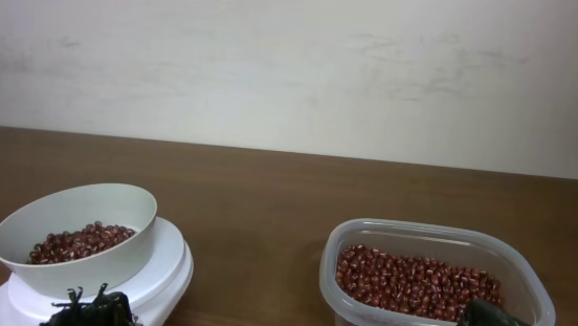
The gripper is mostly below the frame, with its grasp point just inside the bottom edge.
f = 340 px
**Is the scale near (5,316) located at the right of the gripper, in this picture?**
no

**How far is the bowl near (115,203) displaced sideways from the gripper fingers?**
left: 7.3in

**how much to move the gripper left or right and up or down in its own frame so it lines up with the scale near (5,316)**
left: 9.3in, then down: 5.3in

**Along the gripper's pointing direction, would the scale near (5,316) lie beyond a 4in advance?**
yes

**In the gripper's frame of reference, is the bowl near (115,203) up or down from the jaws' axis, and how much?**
down: 3.3in

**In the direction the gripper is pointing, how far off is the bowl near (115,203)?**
9.0in

